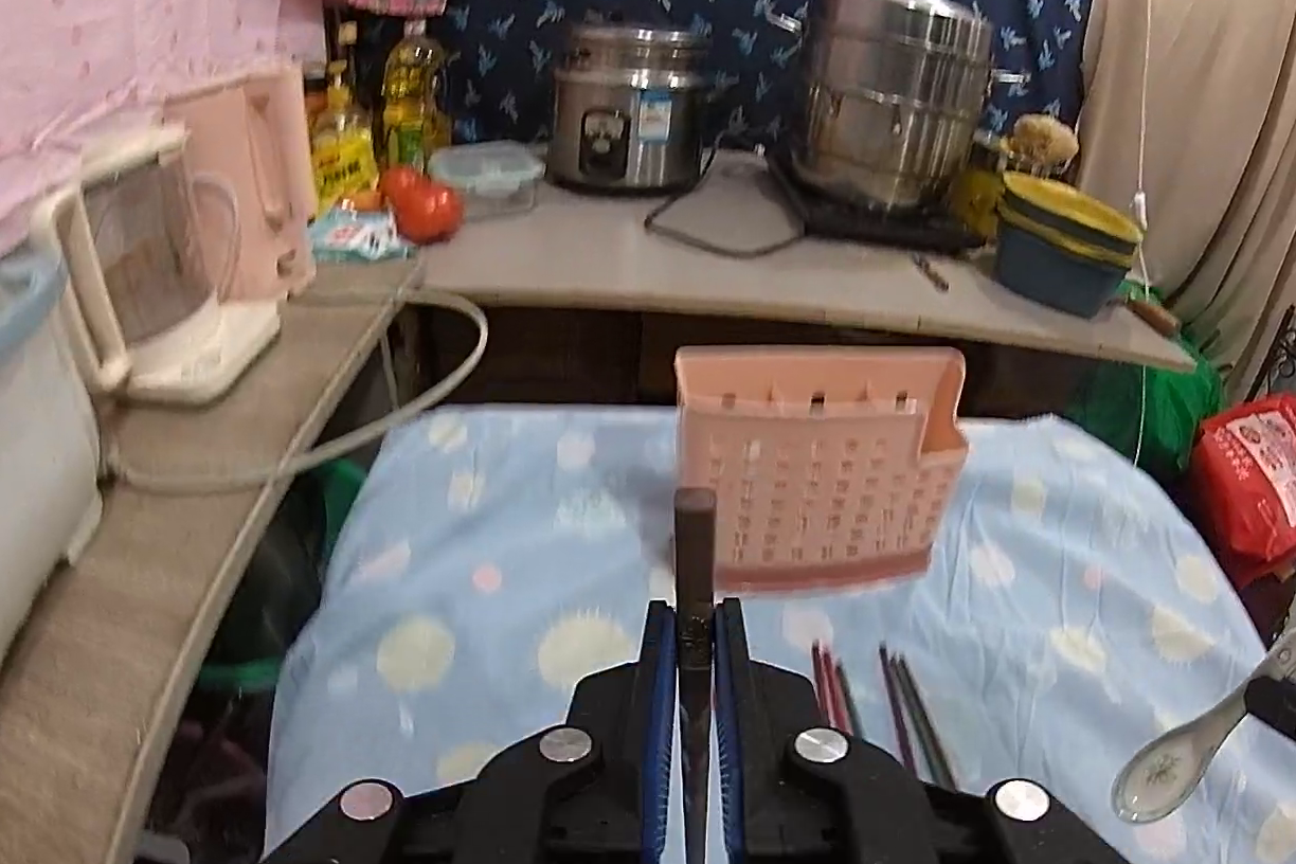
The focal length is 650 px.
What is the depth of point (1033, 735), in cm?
34.2
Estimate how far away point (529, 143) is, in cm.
115.1
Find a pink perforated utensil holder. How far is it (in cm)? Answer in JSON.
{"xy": [830, 456], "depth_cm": 36.5}
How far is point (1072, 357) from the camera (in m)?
0.888
